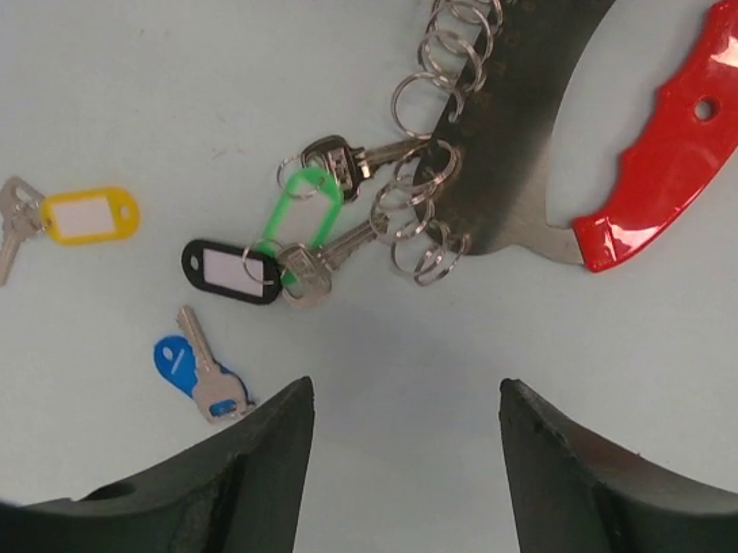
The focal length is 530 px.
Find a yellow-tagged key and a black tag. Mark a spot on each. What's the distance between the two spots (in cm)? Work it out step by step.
Yellow-tagged key: pixel (88, 217), depth ≈ 22.5 cm
Black tag: pixel (232, 270), depth ≈ 21.0 cm
Gap in the image plane ≈ 7.1 cm
Depth gap = 22.5 - 21.0 = 1.5 cm
Distance = √(gap in the image plane² + depth gap²) = √(7.1² + 1.5²) = 7.3 cm
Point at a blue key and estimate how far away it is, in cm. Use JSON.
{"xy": [191, 372], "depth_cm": 23.0}
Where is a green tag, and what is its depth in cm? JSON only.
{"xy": [305, 202], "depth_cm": 20.0}
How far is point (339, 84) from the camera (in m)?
0.19
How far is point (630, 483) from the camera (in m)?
0.08
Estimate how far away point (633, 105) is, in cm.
17.0
